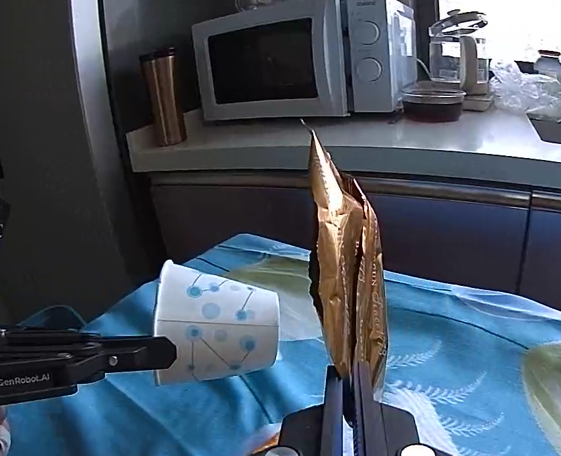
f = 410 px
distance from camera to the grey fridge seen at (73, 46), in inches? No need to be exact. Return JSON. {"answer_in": 26}
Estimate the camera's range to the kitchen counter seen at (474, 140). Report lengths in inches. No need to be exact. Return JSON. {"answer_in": 23}
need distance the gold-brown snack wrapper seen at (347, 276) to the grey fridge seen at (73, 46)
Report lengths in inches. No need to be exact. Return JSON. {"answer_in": 31}
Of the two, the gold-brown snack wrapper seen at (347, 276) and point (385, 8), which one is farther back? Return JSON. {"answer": "point (385, 8)"}
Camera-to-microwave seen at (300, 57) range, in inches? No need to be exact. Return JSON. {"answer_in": 30}
